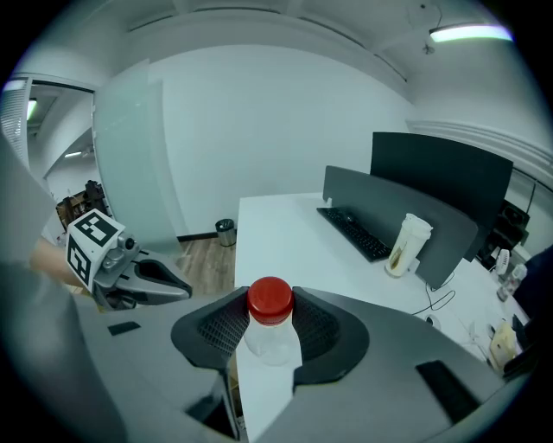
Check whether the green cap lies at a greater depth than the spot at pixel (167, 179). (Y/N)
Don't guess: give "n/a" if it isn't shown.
n/a
